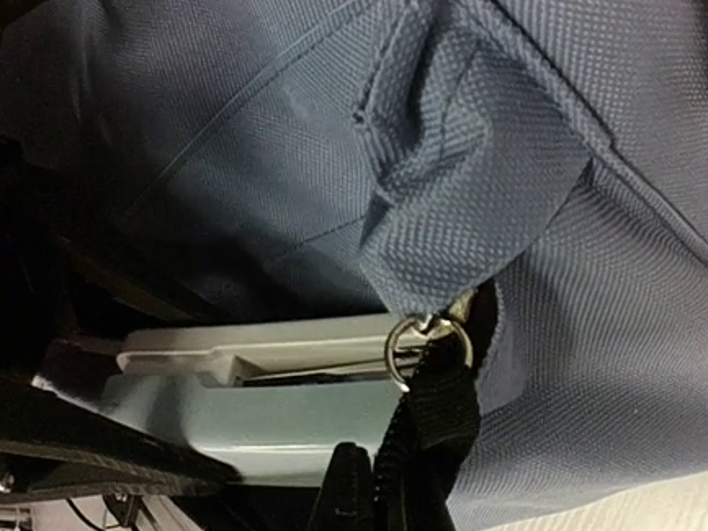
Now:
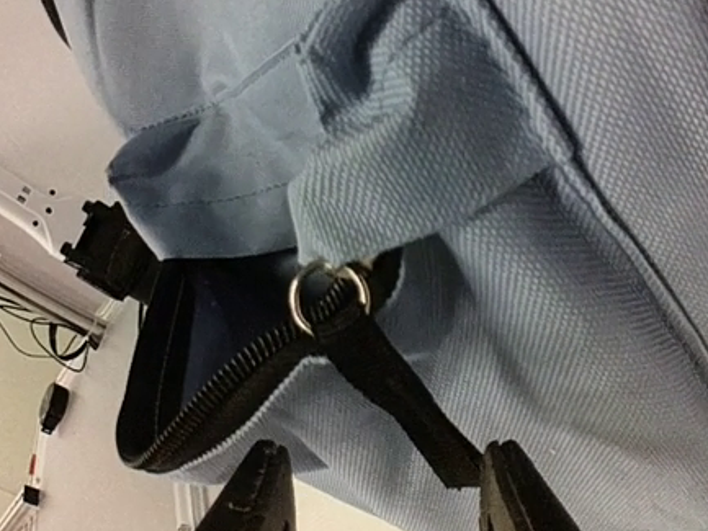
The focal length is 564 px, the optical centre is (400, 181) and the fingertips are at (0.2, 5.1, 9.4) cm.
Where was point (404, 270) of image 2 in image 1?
[501, 300]
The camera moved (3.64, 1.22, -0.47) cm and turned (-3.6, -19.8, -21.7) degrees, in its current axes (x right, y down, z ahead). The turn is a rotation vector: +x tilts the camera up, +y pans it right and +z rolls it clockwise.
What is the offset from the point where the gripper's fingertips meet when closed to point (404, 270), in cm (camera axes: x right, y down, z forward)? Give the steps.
In image 1: (501, 300)
Lens distortion: small
Corrected for the turn = (501, 300) rotated by (3.6, 19.8, 21.7) degrees = (663, 346)
Disparity in x = 663 - 404 = 259 px
Pixels from centre = 663 - 400 = 263 px
Depth = (focal length * move right - pixels from centre * move ahead) / disparity = (564 * 3.64 - 263 * (-0.47)) / 259 = (2052.96 - (-123.61)) / 259 = 2176.57 / 259 = 8.4 cm
Right of the camera = (x - centre x) * depth / focal length = (404 - 400) * 8.4 / 564 = 0.1 cm
Down from the camera = (y - centre y) * depth / focal length = (270 - 181) * 8.4 / 564 = 1.3 cm
From the fingertips = (right, down, depth) - fingertips = (0.1, 1.3, 8.4) - (0.2, 5.1, 9.4) = (-0.1, -3.8, -1.0) cm
Is that point where the fingertips would close? no
